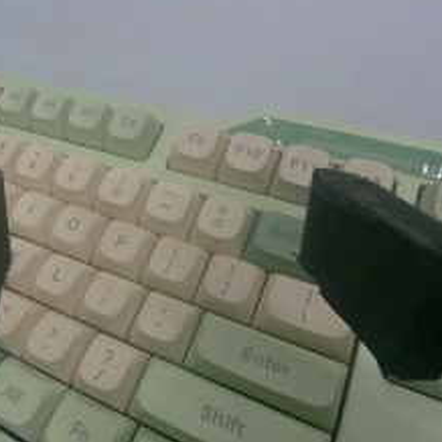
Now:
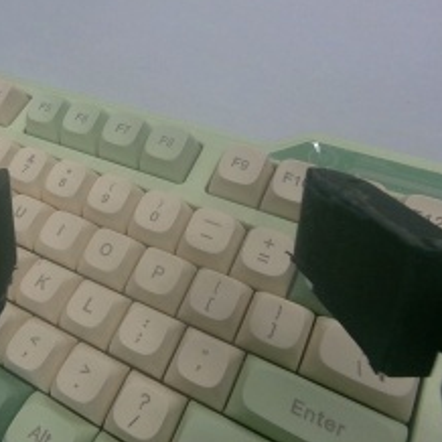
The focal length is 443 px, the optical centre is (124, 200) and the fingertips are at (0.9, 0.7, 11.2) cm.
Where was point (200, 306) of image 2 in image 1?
[160, 270]
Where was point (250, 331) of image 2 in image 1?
[206, 290]
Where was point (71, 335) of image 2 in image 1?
[41, 304]
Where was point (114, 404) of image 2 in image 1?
[81, 362]
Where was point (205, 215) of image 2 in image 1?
[164, 188]
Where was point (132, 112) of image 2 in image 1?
[97, 97]
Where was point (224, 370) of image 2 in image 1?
[181, 325]
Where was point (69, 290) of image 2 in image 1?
[39, 263]
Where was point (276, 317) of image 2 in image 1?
[229, 275]
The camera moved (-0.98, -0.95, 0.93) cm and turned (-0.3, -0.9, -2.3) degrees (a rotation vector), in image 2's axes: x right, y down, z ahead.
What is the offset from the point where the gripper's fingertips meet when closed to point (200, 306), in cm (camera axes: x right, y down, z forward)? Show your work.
In image 1: (160, 270)
Lens distortion: small
With the camera's turn undone = (160, 270) rotated by (0.3, 0.9, 2.3) degrees = (164, 269)
Shift in y = 269 - 306 = -37 px
Pixels from centre = 269 - 200 = 69 px
Depth = (focal length * move down - pixels from centre * move ahead) / shift = (443 * (-0.95) - 69 * 0.93) / (-37) = (-420.85 - 64.17) / (-37) = -485.02 / (-37) = 13.1 cm
Right of the camera = (x - centre x) * depth / focal length = (200 - 124) * 13.1 / 443 = 2.2 cm
Down from the camera = (y - centre y) * depth / focal length = (306 - 200) * 13.1 / 443 = 3.1 cm
Offset = (right, down, depth) - fingertips = (2.2, 3.1, 13.1) - (0.9, 0.7, 11.2) = (1.3, 2.4, 1.9) cm
Would closing now pinch that exact spot? no
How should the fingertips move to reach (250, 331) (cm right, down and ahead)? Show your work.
In image 1: (206, 290)
Lens distortion: small
With the camera's turn undone = (206, 290) rotated by (0.3, 0.9, 2.3) degrees = (209, 291)
Shift in x = 209 - 250 = -41 px
Pixels from centre = 209 - 124 = 85 px
Depth = (focal length * move right - pixels from centre * move ahead) / shift = (443 * (-0.98) - 85 * 0.93) / (-41) = (-434.14 - 79.05) / (-41) = -513.19 / (-41) = 12.5 cm
Right of the camera = (x - centre x) * depth / focal length = (250 - 124) * 12.5 / 443 = 3.6 cm
Down from the camera = (y - centre y) * depth / focal length = (331 - 200) * 12.5 / 443 = 3.7 cm
Offset = (right, down, depth) - fingertips = (3.6, 3.7, 12.5) - (0.9, 0.7, 11.2) = (2.7, 3.0, 1.3) cm
Would closing now pinch that exact spot? no
